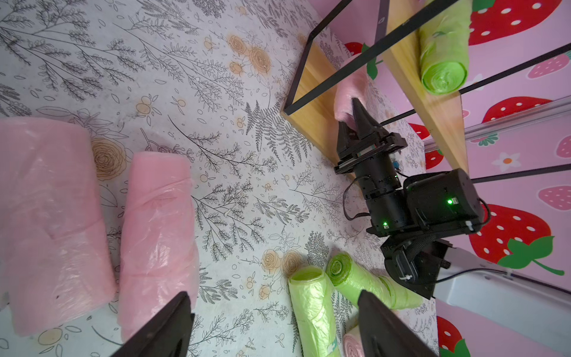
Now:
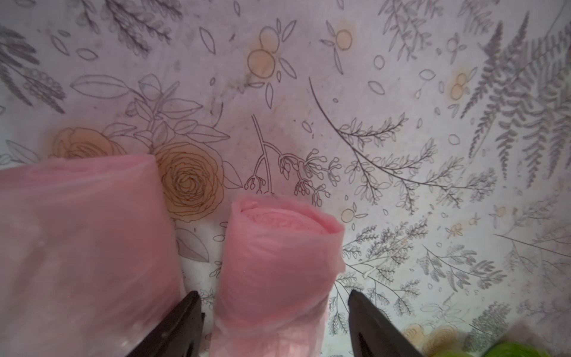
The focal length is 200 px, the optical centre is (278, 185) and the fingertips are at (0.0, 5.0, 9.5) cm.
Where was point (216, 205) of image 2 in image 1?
[121, 171]
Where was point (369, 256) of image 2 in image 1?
[224, 202]
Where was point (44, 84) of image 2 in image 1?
[20, 108]
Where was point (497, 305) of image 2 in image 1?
[314, 233]
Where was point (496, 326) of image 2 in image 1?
[321, 249]
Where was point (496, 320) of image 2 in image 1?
[319, 244]
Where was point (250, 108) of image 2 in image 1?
[139, 125]
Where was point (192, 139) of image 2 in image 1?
[106, 137]
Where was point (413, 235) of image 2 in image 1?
[245, 189]
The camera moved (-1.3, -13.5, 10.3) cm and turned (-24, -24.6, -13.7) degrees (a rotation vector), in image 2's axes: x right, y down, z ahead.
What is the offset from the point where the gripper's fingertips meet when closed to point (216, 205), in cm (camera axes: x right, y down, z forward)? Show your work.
In image 1: (121, 171)
Lens distortion: small
Without the rotation = (121, 171) rotated by (24, 24.6, 13.7) degrees = (234, 64)
Disparity in y = 64 − 205 = -141 px
Pixels from centre = 64 − 185 = -121 px
Depth = (focal length × move down − pixels from centre × move ahead) / disparity = (200 × (-13.5) − (-121) × 10.3) / (-141) = (-2700 − (-1246.3)) / (-141) = -1453.7 / (-141) = 10.3 cm
Right of the camera = (x − centre x) × depth / focal length = (216 − 278) × 10.3 / 200 = -3.2 cm
Down from the camera = (y − centre y) × depth / focal length = (205 − 185) × 10.3 / 200 = 1.0 cm
Offset = (right, down, depth) − fingertips = (-3.2, 1.0, 10.3) − (0.0, 5.0, 9.5) = (-3.2, -4.0, 0.8) cm
Is that point where the fingertips would close? no
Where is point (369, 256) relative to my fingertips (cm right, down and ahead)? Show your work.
In image 1: (224, 202)
Lens distortion: small
Without the rotation = (224, 202) rotated by (24, 24.6, 13.7) degrees = (319, 112)
Disparity in y = 112 − 256 = -144 px
Pixels from centre = 112 − 185 = -73 px
Depth = (focal length × move down − pixels from centre × move ahead) / disparity = (200 × (-13.5) − (-73) × 10.3) / (-144) = (-2700 − (-751.9)) / (-144) = -1948.1 / (-144) = 13.5 cm
Right of the camera ≈ 6.2 cm
Down from the camera ≈ 4.5 cm
Offset = (right, down, depth) − fingertips = (6.2, 4.5, 13.5) − (0.0, 5.0, 9.5) = (6.2, -0.5, 4.0) cm
Is that point where the fingertips would close? no
